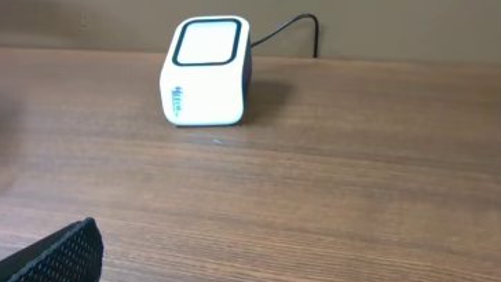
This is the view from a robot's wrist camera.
Taken left-right from the claw, the white scanner at (x=205, y=69) is located 122 millimetres to the left.
Along the gripper's pointing direction, the white scanner at (x=205, y=69) lies ahead of the fingertips by 370 millimetres.
